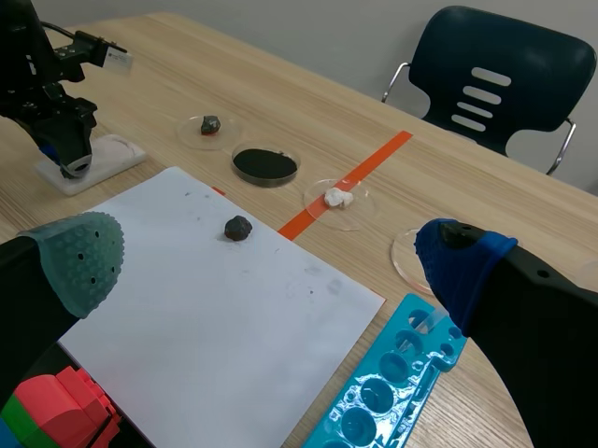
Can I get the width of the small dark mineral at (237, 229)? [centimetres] approx. 2.4 centimetres
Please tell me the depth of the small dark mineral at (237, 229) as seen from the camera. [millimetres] approx. 367 millimetres
